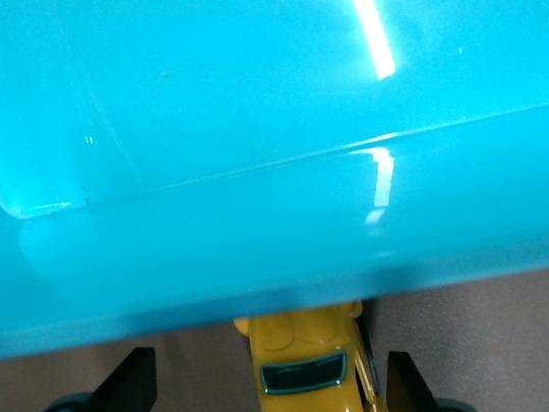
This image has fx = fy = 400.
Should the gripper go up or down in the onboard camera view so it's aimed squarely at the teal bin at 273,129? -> up
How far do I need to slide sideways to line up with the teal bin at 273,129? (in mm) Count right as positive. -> +2
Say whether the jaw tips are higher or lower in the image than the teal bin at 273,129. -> lower
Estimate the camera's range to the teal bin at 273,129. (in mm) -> 147
